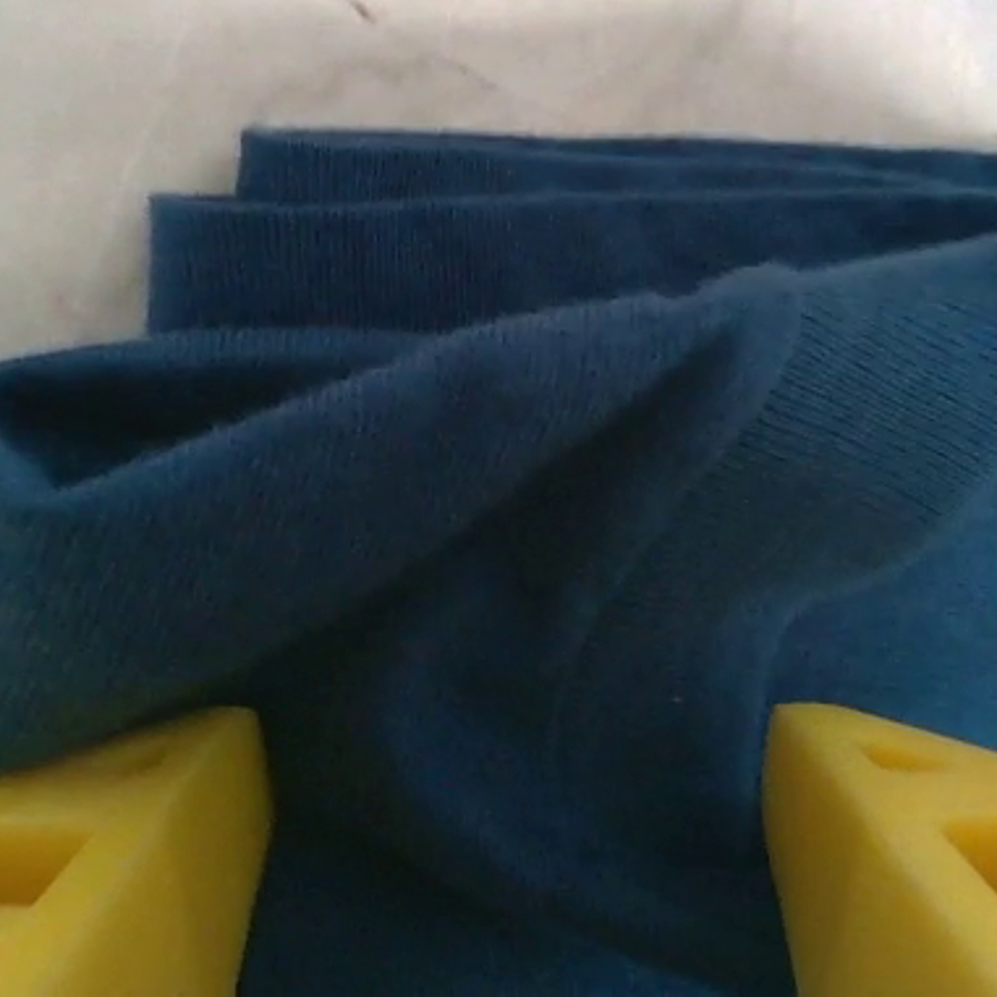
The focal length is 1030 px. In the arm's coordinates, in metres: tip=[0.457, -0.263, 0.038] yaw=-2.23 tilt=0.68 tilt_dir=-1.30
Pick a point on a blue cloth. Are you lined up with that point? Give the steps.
Blue cloth: pixel (508, 461)
Going straight down, the gripper lands at: (512, 761)
Offset right in the image ≈ -0.008 m
Offset up in the image ≈ 0.027 m
Image right, in the arm's axes = (cos(yaw), sin(yaw)) = (cos(-2.23), sin(-2.23)) = (-0.612, -0.790)
Image up, in the arm's axes = (-sin(yaw), cos(yaw)) = (0.790, -0.612)
Move = offset right × image right + offset up × image up = -0.008 × (-0.612, -0.790) + 0.027 × (0.790, -0.612) = (0.026, -0.010) m
New position = tip + move = (0.457, -0.263) + (0.026, -0.010) = (0.483, -0.273) m
Length of the move = √(0.026² + (-0.010)²) = 0.028 m
Lined up (within 0.02 m)? 0.028 ≥ 0.02, so no
